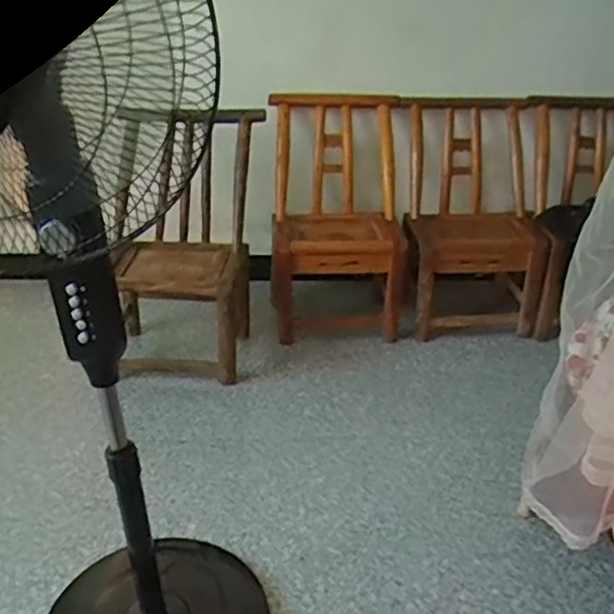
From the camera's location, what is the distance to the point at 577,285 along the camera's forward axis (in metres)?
1.13

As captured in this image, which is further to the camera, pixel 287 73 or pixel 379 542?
pixel 287 73

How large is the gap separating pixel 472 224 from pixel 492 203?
36.7 centimetres

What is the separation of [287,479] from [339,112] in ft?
3.24

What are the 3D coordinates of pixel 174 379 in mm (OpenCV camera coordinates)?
(-336, 183, 1655)

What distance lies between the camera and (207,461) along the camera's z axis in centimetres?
141.2

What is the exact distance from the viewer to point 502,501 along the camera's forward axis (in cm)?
134.3

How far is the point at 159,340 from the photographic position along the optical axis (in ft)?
5.93

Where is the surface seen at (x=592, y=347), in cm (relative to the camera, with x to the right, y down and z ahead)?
(47.8, 6.8, 109.3)

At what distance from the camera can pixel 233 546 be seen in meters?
1.21

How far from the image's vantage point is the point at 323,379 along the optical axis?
1676 millimetres

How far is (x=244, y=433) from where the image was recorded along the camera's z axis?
149.5 centimetres

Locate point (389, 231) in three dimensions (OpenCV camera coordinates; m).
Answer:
(0.220, -0.201, 1.732)

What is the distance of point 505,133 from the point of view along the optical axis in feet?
6.07

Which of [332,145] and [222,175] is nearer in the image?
[222,175]

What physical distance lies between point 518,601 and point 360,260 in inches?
35.32

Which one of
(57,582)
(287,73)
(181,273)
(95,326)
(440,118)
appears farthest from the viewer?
(287,73)

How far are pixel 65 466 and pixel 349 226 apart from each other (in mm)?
922

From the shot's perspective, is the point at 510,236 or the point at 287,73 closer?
the point at 510,236

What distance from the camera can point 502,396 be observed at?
165.7 cm

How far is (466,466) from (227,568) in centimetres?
55.4

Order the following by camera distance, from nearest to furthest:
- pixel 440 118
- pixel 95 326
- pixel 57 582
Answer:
pixel 95 326 → pixel 57 582 → pixel 440 118

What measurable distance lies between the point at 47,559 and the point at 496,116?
1535mm
